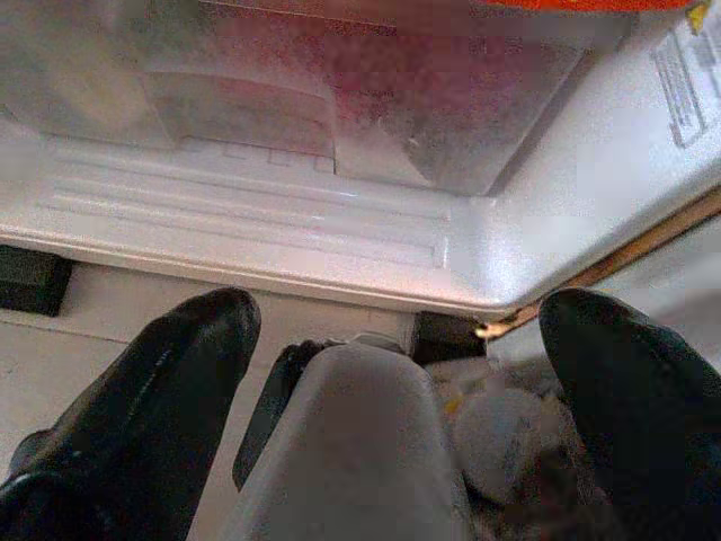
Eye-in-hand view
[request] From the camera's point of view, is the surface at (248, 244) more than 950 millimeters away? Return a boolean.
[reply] false
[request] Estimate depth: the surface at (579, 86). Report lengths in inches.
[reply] Approximately 12.5 inches.
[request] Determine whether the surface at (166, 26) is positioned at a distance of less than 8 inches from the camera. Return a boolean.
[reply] false
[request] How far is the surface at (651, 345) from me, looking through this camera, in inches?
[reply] 2.8 inches.
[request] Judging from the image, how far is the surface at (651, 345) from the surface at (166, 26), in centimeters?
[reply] Straight line: 35.5 centimeters.
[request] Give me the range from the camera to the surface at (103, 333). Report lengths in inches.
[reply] It's 20.6 inches away.
